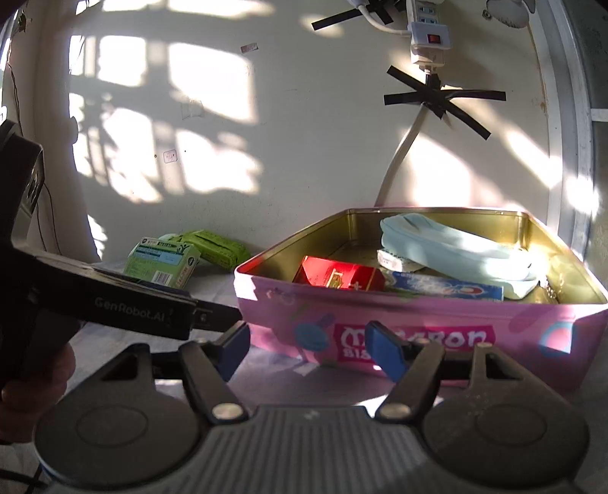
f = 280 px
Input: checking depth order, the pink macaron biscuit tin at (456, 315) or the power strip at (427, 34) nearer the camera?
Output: The pink macaron biscuit tin
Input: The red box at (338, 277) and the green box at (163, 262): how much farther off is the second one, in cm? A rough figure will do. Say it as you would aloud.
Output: Twelve centimetres
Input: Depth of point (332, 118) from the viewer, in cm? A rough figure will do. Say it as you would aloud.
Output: Forty-two centimetres
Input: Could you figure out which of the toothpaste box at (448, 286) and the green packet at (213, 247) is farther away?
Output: The green packet
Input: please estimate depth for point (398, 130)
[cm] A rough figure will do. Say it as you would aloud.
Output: Forty-one centimetres
